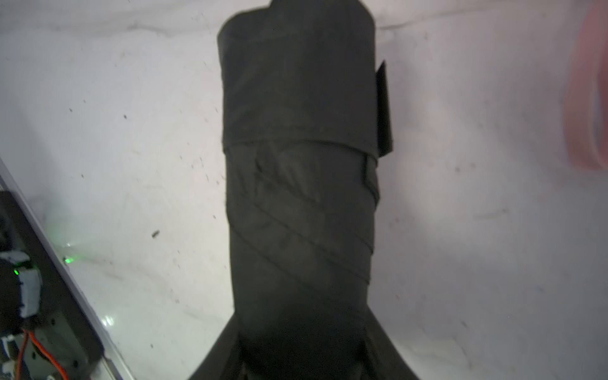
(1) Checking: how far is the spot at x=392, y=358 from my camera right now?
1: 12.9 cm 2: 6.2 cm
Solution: 2
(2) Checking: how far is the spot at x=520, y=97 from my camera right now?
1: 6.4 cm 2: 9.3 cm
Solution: 2
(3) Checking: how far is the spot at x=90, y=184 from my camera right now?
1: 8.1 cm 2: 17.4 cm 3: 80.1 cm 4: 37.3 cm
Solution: 2
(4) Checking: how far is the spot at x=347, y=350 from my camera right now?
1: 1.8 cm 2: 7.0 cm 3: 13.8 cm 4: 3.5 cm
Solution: 2
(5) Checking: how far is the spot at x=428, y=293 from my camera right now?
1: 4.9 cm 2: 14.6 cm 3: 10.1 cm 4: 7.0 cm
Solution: 3
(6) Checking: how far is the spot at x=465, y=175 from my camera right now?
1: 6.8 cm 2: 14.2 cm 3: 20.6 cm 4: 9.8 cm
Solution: 4
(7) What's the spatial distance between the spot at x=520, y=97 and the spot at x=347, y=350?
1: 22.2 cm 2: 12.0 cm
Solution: 2
